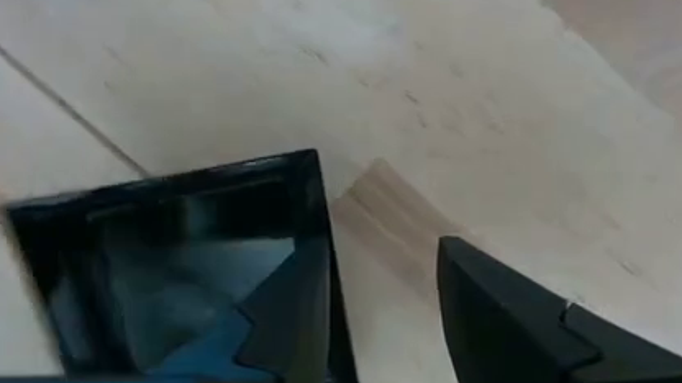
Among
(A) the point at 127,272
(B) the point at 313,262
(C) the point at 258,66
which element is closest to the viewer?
(B) the point at 313,262

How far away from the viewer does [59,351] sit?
0.487 ft

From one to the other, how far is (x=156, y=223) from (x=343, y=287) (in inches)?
1.87

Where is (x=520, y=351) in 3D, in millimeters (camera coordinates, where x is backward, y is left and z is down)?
(-73, -24, 22)

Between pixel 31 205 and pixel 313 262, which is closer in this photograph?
pixel 313 262

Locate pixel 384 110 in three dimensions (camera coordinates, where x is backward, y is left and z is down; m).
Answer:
(-0.112, -0.009, -0.017)

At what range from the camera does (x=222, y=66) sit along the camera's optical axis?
0.116 m

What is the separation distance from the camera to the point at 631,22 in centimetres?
9.7

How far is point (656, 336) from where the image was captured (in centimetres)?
11.7

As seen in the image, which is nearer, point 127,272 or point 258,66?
point 258,66

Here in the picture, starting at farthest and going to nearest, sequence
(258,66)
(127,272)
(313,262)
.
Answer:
(127,272)
(258,66)
(313,262)

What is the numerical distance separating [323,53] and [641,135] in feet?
0.214

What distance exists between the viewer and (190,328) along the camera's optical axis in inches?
5.38

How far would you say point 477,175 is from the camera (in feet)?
0.370

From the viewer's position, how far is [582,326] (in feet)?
0.233

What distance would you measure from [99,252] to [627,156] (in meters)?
0.124

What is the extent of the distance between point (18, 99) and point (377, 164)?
8.9cm

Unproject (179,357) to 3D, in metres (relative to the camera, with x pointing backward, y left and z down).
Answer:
(-0.064, 0.019, 0.020)

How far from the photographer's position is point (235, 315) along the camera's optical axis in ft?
0.242

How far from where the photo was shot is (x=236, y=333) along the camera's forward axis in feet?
0.225

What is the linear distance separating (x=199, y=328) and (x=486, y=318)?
3.15 inches
